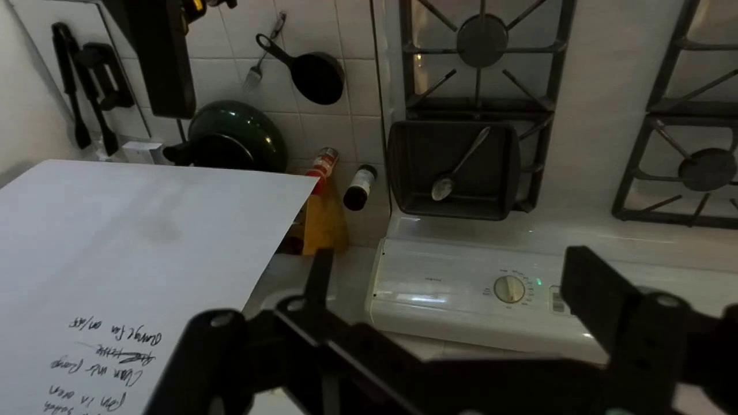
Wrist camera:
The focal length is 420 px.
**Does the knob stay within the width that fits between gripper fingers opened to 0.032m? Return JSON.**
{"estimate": false}

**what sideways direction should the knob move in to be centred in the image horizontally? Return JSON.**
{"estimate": "left"}

